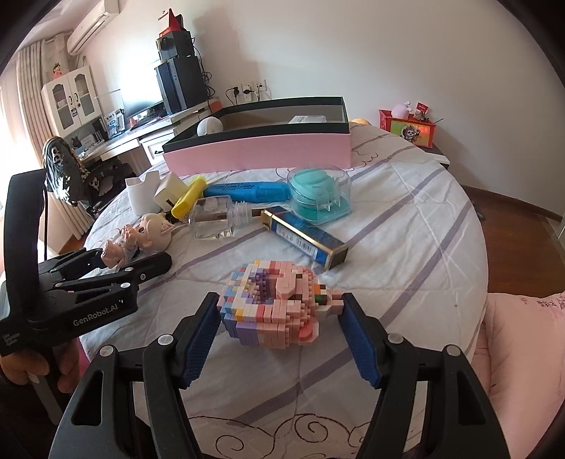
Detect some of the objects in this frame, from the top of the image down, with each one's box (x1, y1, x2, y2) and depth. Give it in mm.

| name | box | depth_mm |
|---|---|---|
| red toy box | [379, 110, 436, 148] | 960 |
| white ball | [197, 116, 224, 136] | 297 |
| pink box | [163, 133, 352, 176] | 258 |
| yellow highlighter marker | [171, 176, 207, 223] | 191 |
| blue highlighter marker | [203, 181, 291, 203] | 219 |
| clear glass bottle | [189, 196, 262, 238] | 200 |
| small doll figurine | [133, 214, 174, 252] | 176 |

